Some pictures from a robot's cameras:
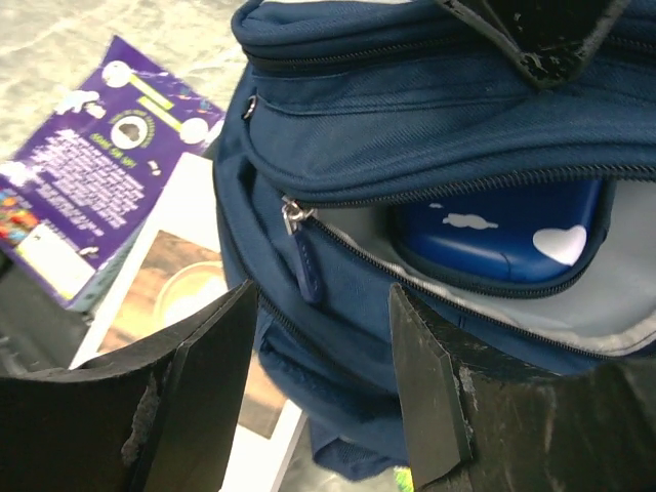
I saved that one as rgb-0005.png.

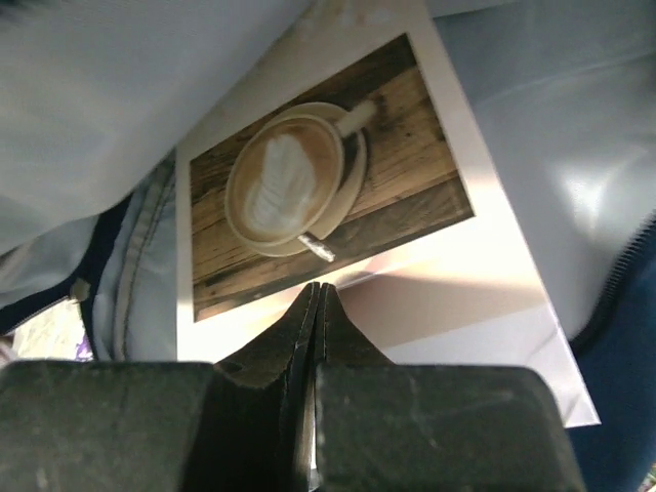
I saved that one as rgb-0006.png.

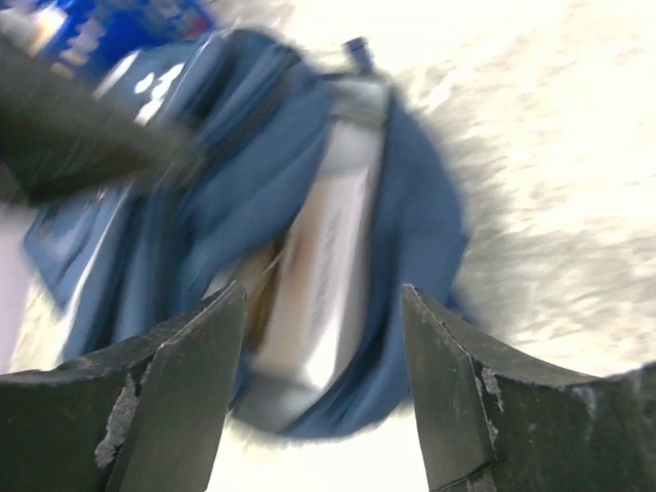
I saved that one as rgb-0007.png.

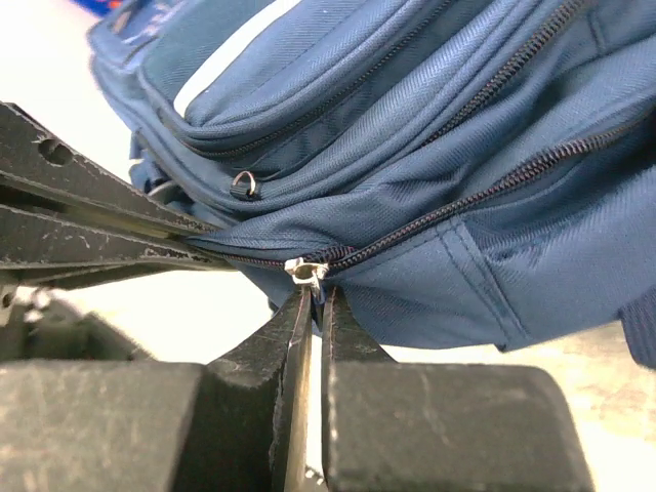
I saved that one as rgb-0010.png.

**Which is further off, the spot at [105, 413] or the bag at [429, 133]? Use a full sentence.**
Of the spot at [105, 413] and the bag at [429, 133], the one sitting further away is the bag at [429, 133].

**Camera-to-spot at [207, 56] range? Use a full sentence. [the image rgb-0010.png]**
The camera is separated from the spot at [207, 56] by 6.3 in.

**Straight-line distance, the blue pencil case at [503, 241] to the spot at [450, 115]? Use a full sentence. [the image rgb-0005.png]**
The spot at [450, 115] lies at a distance from the blue pencil case at [503, 241] of about 2.3 in.

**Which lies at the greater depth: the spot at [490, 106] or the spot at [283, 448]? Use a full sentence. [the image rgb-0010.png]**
From the camera's viewpoint, the farther of the spot at [490, 106] and the spot at [283, 448] is the spot at [490, 106].

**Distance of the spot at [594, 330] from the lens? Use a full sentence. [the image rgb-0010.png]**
The estimated depth of the spot at [594, 330] from the camera is 10.3 in.

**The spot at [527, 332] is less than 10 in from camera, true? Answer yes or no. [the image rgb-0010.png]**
Yes.

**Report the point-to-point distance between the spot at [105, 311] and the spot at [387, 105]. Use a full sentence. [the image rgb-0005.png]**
The estimated distance from the spot at [387, 105] to the spot at [105, 311] is 9.4 in.

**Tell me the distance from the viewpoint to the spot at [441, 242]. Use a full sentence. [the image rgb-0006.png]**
From the lens, the spot at [441, 242] is about 5.5 in away.

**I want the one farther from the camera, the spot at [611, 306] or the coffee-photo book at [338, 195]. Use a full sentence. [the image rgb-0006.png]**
Of the spot at [611, 306] and the coffee-photo book at [338, 195], the one sitting further away is the coffee-photo book at [338, 195].

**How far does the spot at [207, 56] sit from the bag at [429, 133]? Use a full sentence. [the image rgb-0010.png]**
distance from the bag at [429, 133] to the spot at [207, 56] is roughly 3.9 in

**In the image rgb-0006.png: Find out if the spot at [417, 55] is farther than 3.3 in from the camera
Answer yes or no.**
Yes.

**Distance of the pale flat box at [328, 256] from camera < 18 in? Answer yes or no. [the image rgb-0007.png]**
Yes.

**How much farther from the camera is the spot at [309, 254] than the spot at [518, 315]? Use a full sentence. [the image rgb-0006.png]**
Relative to the camera, the spot at [309, 254] is deeper than the spot at [518, 315] by 1.6 in.

